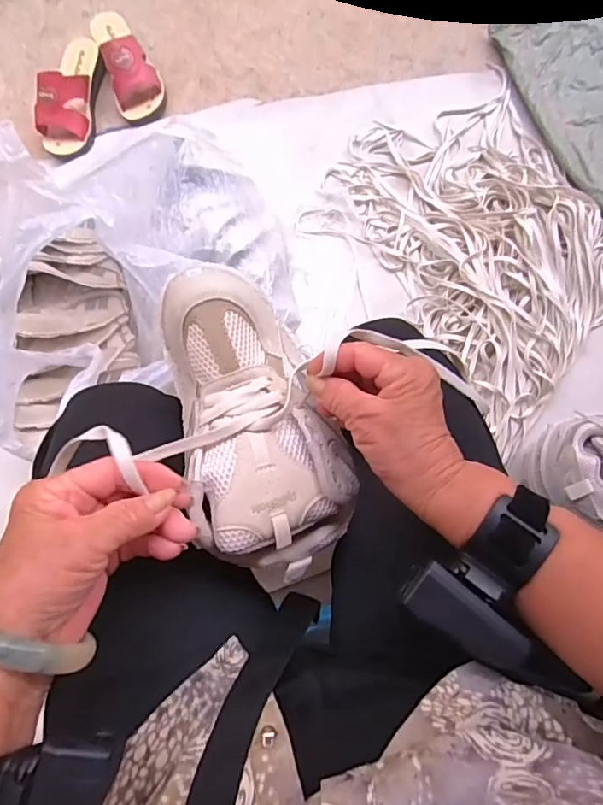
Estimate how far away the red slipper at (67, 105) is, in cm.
88.8
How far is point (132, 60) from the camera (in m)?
0.870
